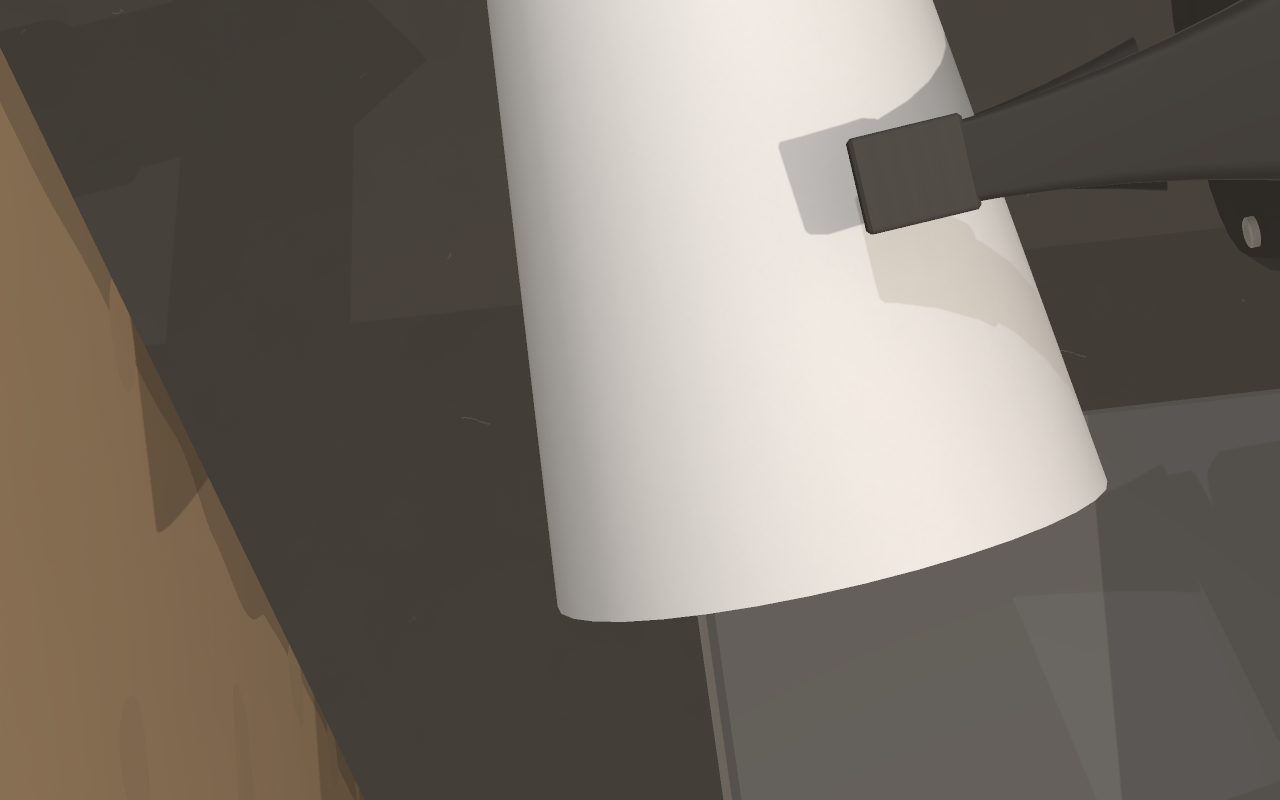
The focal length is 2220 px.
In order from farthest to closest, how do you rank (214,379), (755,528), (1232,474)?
(214,379)
(1232,474)
(755,528)

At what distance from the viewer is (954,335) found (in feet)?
0.999

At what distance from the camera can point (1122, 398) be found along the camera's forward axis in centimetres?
130.2

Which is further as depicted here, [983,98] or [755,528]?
[983,98]

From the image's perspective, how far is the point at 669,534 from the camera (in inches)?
12.01

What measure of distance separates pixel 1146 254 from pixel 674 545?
3.550ft

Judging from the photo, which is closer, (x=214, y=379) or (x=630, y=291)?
(x=630, y=291)

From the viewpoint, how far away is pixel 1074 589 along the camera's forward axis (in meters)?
0.527

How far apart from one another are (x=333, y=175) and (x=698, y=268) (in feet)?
3.530

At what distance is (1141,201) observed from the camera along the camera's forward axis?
1352mm

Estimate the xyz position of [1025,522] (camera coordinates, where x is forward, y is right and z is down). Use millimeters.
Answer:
(305, 53, 17)

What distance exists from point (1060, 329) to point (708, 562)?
3.434 ft

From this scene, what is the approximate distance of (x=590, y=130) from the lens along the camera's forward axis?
1.009ft

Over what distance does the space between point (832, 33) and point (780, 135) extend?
0.054 ft

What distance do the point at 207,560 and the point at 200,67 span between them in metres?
0.907

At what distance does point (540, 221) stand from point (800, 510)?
5.8 cm

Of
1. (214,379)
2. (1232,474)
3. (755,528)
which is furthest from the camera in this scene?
(214,379)

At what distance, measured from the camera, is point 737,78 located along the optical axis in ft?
0.985

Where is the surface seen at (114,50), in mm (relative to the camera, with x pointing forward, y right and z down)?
(1384, -328, -218)

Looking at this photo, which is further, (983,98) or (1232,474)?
(983,98)

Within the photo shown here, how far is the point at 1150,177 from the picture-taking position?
284 mm

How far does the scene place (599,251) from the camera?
1.012 ft

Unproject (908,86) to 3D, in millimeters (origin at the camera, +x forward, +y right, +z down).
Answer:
(309, 37, -44)
